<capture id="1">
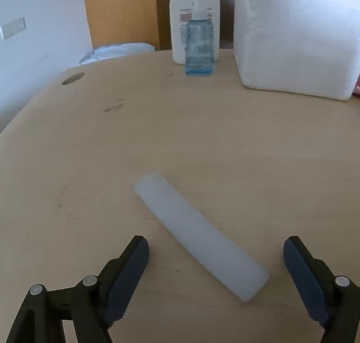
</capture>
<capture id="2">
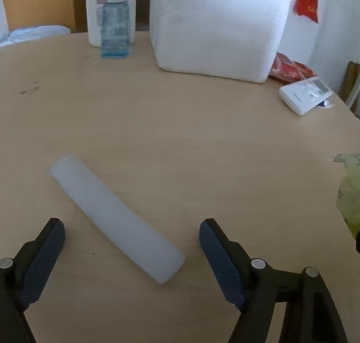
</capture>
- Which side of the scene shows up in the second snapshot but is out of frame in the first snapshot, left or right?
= right
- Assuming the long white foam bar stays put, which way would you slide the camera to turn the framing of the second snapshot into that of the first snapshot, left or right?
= left
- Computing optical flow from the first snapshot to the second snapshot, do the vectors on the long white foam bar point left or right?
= left
